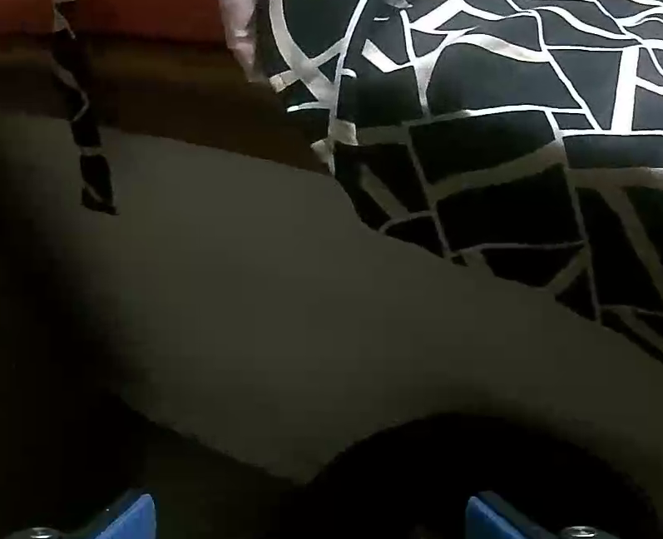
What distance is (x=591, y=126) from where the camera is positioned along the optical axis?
0.266 meters

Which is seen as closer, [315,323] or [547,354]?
[547,354]

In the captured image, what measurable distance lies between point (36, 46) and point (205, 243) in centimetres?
19.4

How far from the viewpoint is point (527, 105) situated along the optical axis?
274 mm

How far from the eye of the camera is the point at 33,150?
0.442 meters

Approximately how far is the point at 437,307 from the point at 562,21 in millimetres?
211

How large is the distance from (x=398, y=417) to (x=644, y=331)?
0.927 feet

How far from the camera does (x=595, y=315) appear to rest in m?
0.321

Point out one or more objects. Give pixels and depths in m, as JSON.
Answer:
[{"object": "black trash bin", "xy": [485, 442], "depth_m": 0.463}]

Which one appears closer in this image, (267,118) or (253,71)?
(253,71)

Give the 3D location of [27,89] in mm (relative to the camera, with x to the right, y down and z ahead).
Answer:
(-212, -134, 394)

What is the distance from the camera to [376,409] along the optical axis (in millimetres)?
553

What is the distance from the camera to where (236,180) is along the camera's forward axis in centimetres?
40.5

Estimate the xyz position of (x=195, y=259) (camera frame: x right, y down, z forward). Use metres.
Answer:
(-0.108, -0.009, 0.489)

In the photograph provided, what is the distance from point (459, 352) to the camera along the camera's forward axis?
45.2 centimetres

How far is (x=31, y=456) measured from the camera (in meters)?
0.581

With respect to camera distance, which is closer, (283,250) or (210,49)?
(210,49)

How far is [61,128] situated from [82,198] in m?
0.061
